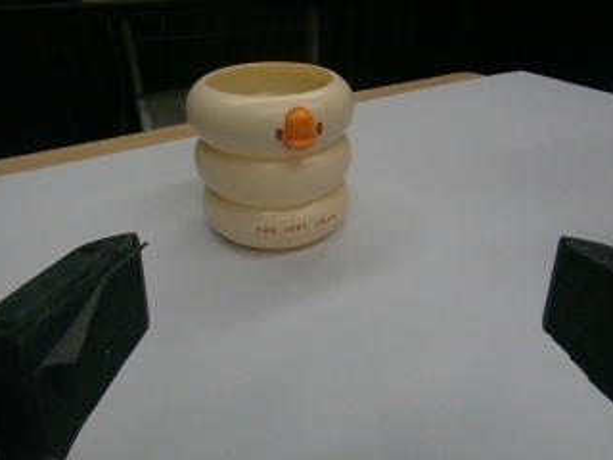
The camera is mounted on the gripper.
point <200, 227> vs the cream ringed cup located at <271, 152> depth delta (metres) ... 0.067
larger camera distance point <282, 430> or point <558, 87> ... point <558, 87>
distance from camera to point <31, 96> (metres) ... 1.392
straight-line distance point <558, 87> to the cream ringed cup located at <271, 152> (metres) ... 0.549
